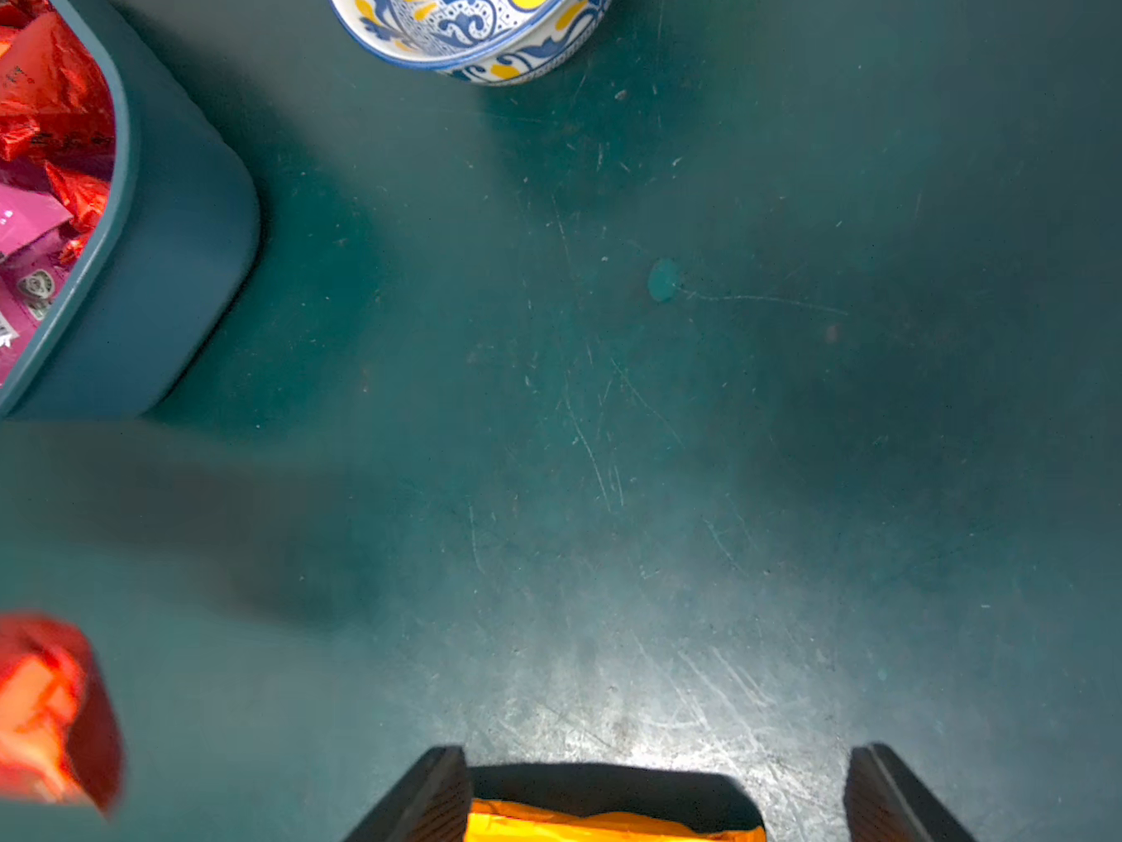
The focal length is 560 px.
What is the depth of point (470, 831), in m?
0.21
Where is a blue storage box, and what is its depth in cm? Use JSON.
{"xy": [157, 276], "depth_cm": 23.4}
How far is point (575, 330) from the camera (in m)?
0.23
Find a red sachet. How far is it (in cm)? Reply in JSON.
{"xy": [36, 111], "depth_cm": 22.7}
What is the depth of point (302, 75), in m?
0.27
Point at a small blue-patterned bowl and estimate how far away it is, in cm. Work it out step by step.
Location: (466, 17)
Opposite edges: (353, 35), (589, 35)
Size in pixels = 589 - 353 = 236 px
Real size ~ 8.6 cm
Depth = focal length * real size / size in pixels = 560 * 8.6 / 236 = 20.4 cm
